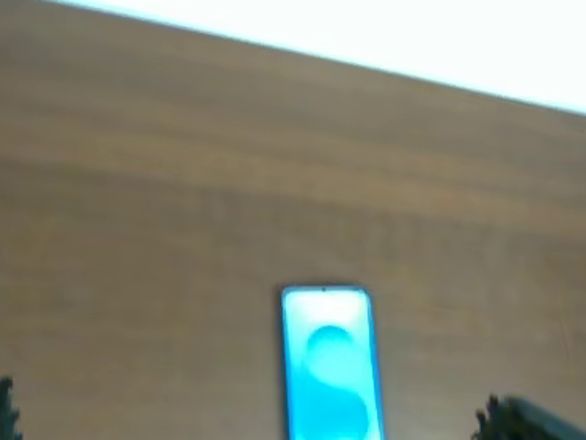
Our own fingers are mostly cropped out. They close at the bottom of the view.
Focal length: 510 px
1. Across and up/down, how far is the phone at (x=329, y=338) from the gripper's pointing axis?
Right: 2.2 in and down: 6.9 in.
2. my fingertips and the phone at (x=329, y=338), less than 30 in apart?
Yes.
